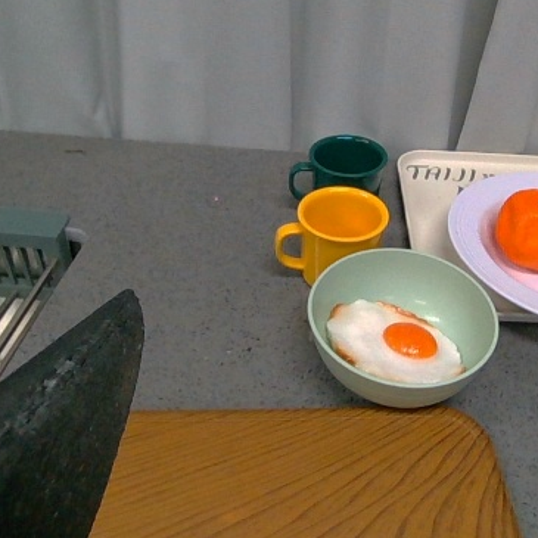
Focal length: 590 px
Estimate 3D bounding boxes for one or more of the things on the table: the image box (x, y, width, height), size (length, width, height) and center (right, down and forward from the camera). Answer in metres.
1. light green bowl: [308, 248, 192, 160]; [0.129, 0.129, 0.055]; [0.095, 0.051, 0.434] m

